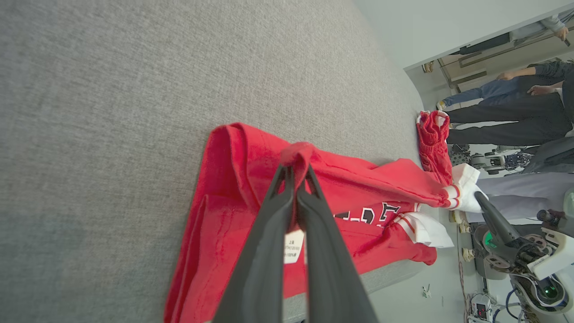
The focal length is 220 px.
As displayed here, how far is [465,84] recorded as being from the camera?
265.5cm

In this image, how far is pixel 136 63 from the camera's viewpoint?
0.110 meters

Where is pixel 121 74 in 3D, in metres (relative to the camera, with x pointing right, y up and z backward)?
(-0.082, 0.040, -0.105)

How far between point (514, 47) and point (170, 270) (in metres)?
3.623

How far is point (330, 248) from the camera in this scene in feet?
0.211

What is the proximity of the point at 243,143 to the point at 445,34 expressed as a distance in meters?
0.890

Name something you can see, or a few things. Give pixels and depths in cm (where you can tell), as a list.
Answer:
- red cloth (298, 154)
- cushion (353, 98): 25.8 cm

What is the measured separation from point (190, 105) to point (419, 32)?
85.8 centimetres

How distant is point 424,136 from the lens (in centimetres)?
43.0

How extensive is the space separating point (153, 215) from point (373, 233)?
25.0 cm

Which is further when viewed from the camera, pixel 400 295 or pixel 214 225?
pixel 400 295

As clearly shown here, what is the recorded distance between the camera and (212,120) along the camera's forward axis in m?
0.136

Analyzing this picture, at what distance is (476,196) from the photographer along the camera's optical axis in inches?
11.81

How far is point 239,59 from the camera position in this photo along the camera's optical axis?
0.152 meters

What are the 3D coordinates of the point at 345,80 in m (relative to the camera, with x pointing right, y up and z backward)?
(0.069, 0.086, -0.253)

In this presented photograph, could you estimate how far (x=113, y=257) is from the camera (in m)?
0.103

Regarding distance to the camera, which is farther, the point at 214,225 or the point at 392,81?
the point at 392,81
